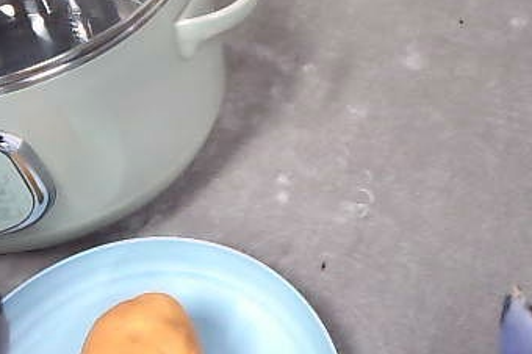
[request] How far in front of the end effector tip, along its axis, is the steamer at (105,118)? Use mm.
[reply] About 224 mm, forward only.
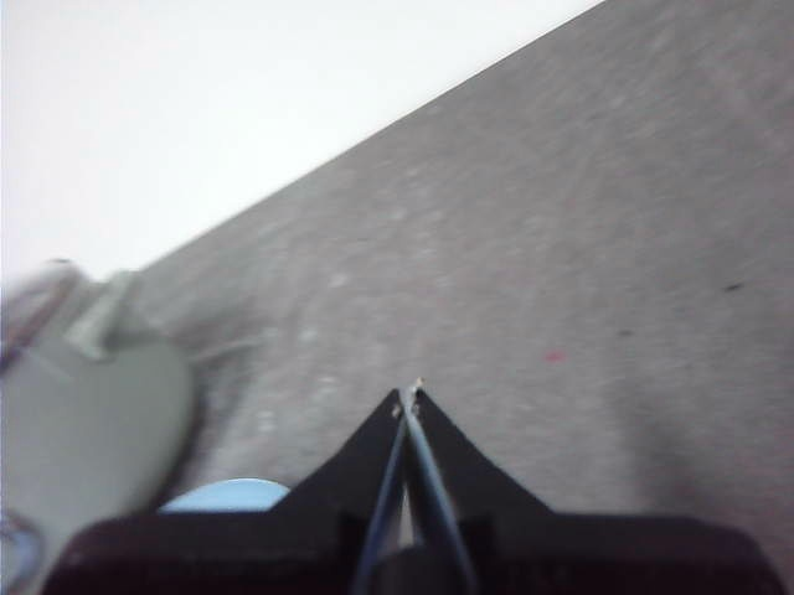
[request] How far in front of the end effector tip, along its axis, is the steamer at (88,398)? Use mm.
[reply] About 177 mm, forward only.
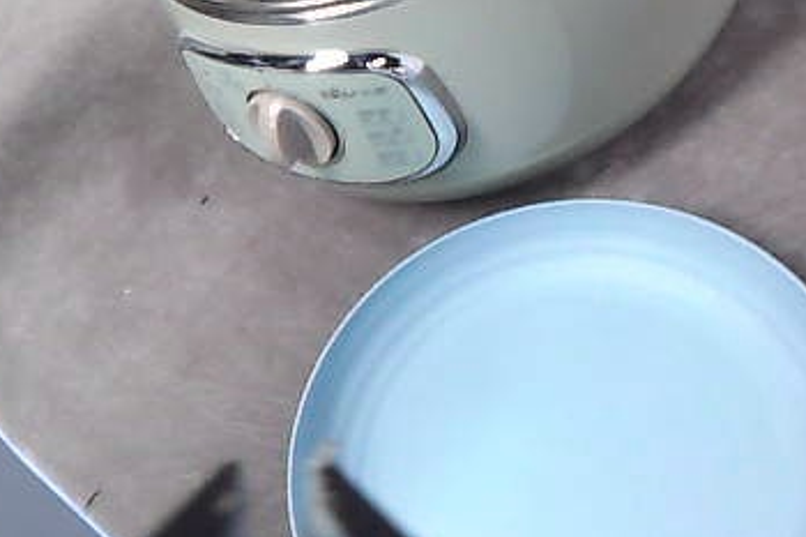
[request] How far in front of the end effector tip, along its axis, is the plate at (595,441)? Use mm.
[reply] About 216 mm, forward only.
